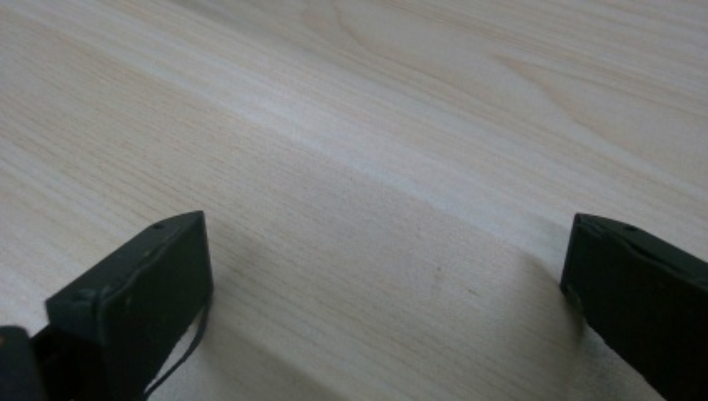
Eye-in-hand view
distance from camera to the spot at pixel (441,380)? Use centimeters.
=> Its depth is about 8.6 centimeters.
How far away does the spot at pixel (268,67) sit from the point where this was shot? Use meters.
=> 0.133 meters from the camera.
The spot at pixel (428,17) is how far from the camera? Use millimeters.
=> It's 146 millimeters away.
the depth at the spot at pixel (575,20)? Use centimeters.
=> Depth: 14.6 centimeters.
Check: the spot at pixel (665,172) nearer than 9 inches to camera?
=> yes
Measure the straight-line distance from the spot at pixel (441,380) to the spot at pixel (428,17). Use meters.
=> Just about 0.132 meters.
